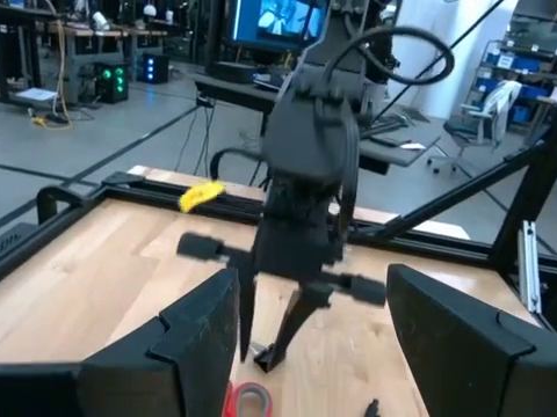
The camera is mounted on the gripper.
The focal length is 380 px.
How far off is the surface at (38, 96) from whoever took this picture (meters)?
That's 3.788 meters.

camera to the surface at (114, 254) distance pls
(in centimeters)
Looks like 52.3 centimeters.

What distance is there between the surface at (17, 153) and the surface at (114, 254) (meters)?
3.061 meters or so.

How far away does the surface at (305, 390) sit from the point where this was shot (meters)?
About 0.373 meters.

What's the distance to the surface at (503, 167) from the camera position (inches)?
I'd estimate 23.7 inches.

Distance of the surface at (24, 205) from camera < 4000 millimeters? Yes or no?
Yes

